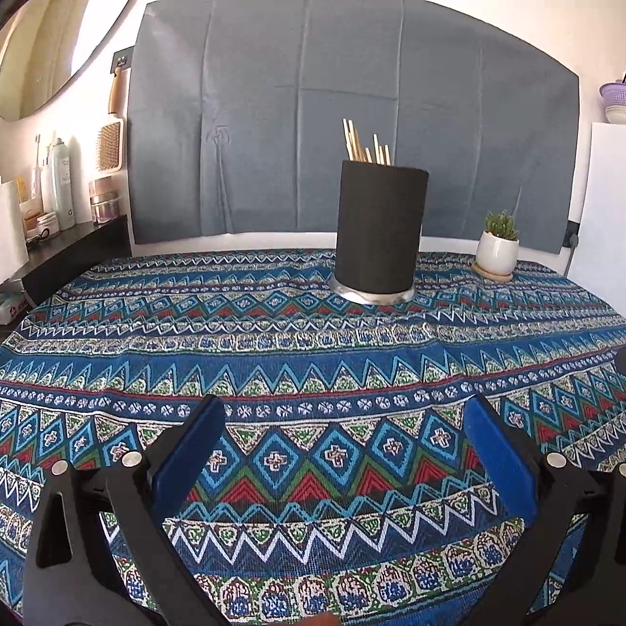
which is longer irl, the white pot near (497, 255) or the black cylindrical holder near (380, 199)
Return JSON.

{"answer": "black cylindrical holder"}

Compared to the white pot near (497, 255), is the black cylindrical holder near (380, 199) more to the left or to the right in this photo? Return JSON.

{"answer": "left"}

the spot where the cloth near (342, 492) is: what camera-relative move (left/right, up/down, forward/back) gets the white pot near (497, 255) there? Report lengths in mm. Positive means right and down and forward. Return JSON.

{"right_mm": -272, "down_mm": 203, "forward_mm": -317}

From the camera's point of view, does the black cylindrical holder near (380, 199) need to move closer or farther to get to the white pot near (497, 255)? Return JSON.

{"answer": "farther"}

